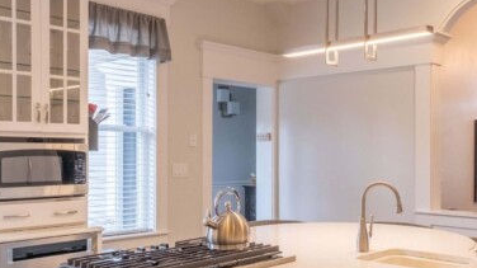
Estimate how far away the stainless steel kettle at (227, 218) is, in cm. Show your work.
Edges: (228, 187), (228, 250)
Actual span ≈ 25.0 cm
Apparent span = 250 - 187 = 63 px
Focal length ≈ 570 px
Distance from the camera = focal length · actual span / apparent span = 570 · 25.0 / 63 = 226.2 cm
